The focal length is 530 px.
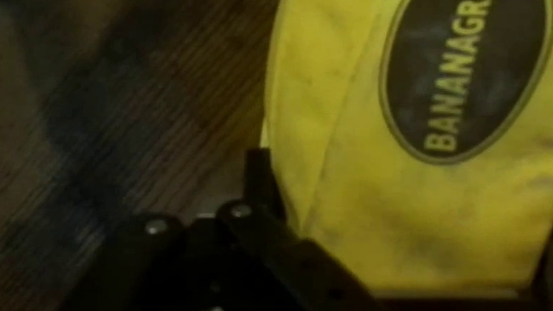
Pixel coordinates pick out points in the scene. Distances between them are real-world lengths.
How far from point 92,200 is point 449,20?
0.124m

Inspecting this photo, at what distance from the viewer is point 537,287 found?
4.83 inches

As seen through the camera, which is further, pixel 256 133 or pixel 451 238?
pixel 256 133

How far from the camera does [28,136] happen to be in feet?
0.546

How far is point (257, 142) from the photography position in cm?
16.9

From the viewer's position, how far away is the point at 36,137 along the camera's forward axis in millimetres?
167

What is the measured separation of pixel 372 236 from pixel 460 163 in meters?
0.027

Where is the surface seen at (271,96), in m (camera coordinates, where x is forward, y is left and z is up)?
(0.140, 0.001, 0.016)

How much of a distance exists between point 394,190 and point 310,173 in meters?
0.021

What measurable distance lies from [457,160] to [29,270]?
0.146 metres

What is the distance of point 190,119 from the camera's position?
16.6 centimetres

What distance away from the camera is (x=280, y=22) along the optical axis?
134 mm

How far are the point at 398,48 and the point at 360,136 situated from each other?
0.071 feet

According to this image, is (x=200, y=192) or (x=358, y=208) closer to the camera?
(x=358, y=208)

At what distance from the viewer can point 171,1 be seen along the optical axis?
0.153 metres

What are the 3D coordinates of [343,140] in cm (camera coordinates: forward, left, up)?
(12.4, -1.6, 0.4)

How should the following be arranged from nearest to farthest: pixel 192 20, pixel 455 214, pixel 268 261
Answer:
1. pixel 268 261
2. pixel 455 214
3. pixel 192 20

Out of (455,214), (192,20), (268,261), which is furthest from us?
(192,20)

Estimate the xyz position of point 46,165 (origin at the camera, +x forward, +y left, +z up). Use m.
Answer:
(0.170, 0.074, -0.003)

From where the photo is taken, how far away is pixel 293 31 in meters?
0.131

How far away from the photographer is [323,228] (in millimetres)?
130

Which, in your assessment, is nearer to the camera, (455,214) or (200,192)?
(455,214)

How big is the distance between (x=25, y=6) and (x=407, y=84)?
0.368 feet
